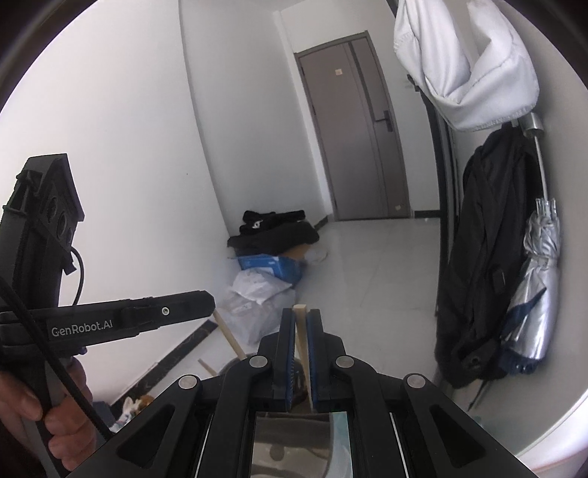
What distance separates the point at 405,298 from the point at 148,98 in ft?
5.46

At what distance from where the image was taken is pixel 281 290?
1.19m

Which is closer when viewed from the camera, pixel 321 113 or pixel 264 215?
pixel 264 215

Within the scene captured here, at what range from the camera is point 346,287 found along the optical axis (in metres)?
1.27

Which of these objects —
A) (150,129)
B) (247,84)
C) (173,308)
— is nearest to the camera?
(173,308)

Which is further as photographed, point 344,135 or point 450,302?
point 344,135

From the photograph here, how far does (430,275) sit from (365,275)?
1.326 feet

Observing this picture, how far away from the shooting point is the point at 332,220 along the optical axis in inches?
100.46

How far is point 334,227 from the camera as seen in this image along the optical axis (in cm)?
233.2

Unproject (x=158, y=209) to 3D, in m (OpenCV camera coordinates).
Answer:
(-0.641, -0.150, 0.953)

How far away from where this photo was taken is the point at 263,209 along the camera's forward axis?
165.6cm

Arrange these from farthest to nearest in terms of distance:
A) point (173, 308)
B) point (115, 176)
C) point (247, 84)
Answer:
1. point (247, 84)
2. point (115, 176)
3. point (173, 308)

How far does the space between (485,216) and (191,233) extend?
1.18m

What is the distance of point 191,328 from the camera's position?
3.464ft

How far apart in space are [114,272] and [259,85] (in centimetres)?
172.3

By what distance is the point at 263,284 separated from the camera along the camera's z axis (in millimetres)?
1193

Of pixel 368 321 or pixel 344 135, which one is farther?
pixel 344 135

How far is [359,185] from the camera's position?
2273mm

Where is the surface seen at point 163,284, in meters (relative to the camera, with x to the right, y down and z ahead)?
(-0.624, 0.203, 0.953)

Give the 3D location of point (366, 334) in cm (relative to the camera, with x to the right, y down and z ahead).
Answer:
(30.9, 40.4, 88.7)

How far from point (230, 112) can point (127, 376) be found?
1647 millimetres

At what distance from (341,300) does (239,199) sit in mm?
881

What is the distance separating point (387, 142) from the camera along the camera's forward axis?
193.7 cm
